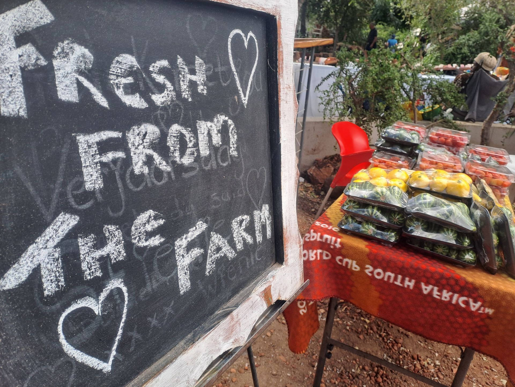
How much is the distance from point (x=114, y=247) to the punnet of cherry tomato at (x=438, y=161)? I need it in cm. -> Looks like 123.7 cm.
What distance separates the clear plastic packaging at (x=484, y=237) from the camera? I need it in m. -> I'd estimate 1.024 m.
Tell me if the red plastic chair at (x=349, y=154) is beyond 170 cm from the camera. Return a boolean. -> true
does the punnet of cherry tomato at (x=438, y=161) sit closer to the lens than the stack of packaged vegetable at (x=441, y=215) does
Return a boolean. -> false
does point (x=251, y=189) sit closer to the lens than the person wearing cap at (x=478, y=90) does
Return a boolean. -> true
